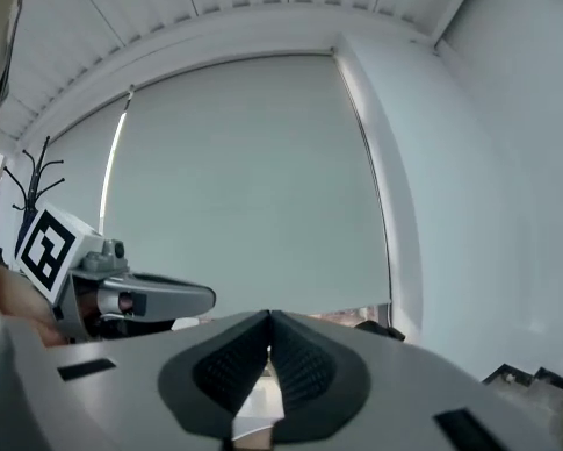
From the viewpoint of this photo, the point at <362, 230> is 0.848m away.
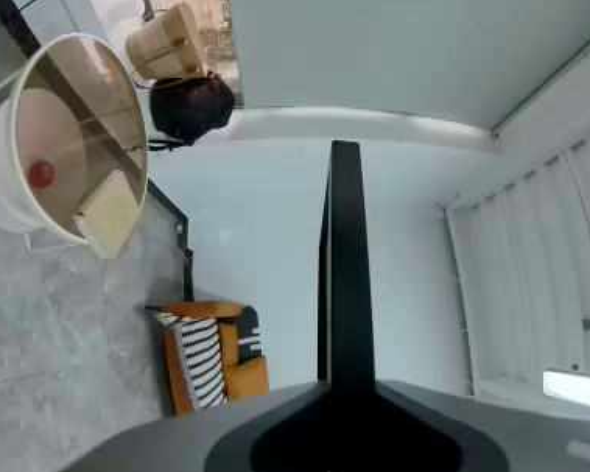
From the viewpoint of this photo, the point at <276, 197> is 1.965m away.
